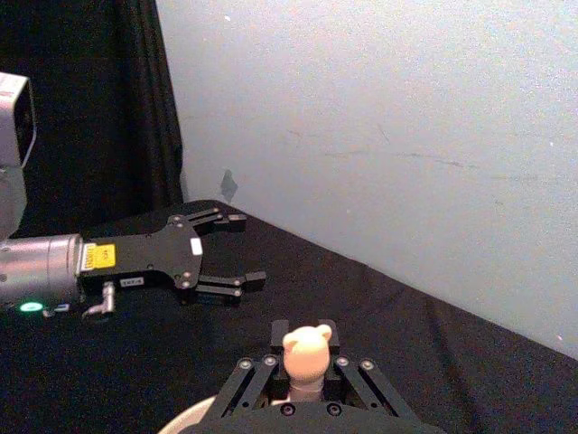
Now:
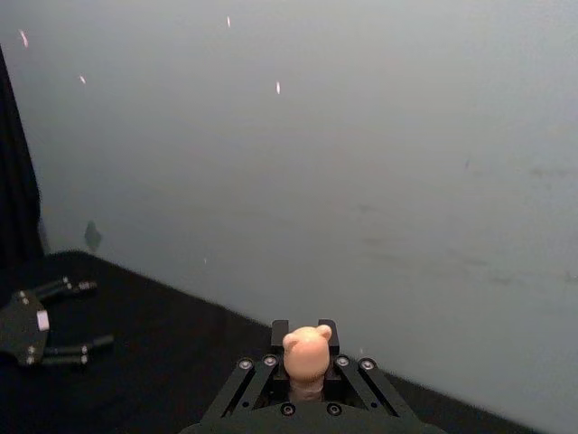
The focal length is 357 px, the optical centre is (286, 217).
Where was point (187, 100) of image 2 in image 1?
[343, 21]
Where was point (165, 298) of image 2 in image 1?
[301, 250]
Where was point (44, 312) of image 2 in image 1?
[197, 239]
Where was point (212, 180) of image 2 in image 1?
[366, 115]
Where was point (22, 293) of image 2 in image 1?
[176, 218]
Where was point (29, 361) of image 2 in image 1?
[185, 285]
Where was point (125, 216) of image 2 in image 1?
[262, 163]
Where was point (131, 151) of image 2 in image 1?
[273, 90]
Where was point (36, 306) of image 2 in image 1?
[190, 231]
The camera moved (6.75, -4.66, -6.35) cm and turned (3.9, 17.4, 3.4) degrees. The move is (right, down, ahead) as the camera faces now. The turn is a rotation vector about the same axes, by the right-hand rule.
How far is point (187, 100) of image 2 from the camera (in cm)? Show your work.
Match in image 1: (343, 21)
Lens distortion: small
Corrected for the turn = (343, 21) rotated by (-3.9, -17.4, -3.4) degrees = (223, 51)
Parallax in y = 51 − 100 = -49 px
Pixels from centre = 51 − 217 = -166 px
Depth = (focal length × move down − pixels from centre × move ahead) / parallax = (357 × (-4.66) − (-166) × (-6.35)) / (-49) = (-1663.62 − 1054.1) / (-49) = -2717.72 / (-49) = 55.5 cm
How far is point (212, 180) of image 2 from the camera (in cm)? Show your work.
Match in image 1: (366, 115)
Lens distortion: small
Corrected for the turn = (366, 115) rotated by (-3.9, -17.4, -3.4) degrees = (251, 141)
Parallax in x = 251 − 212 = 39 px
Pixels from centre = 251 − 286 = -35 px
Depth = (focal length × move right − pixels from centre × move ahead) / parallax = (357 × 6.75 − (-35) × (-6.35)) / 39 = (2409.75 − 222.25) / 39 = 2187.5 / 39 = 56.1 cm
